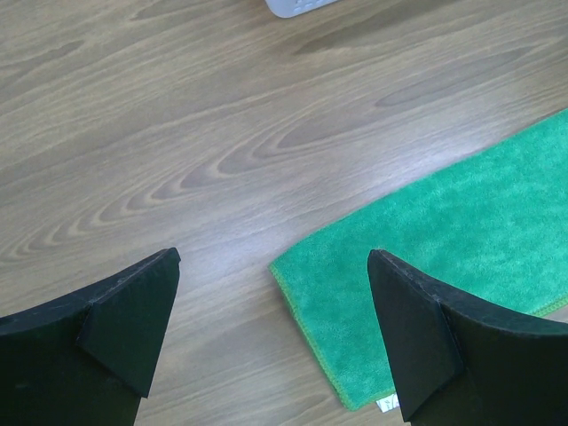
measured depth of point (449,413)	3.1 inches.
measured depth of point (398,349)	4.5 inches.
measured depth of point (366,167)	12.0 inches.
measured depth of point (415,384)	3.9 inches.
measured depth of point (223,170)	12.0 inches.
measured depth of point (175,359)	11.4 inches.
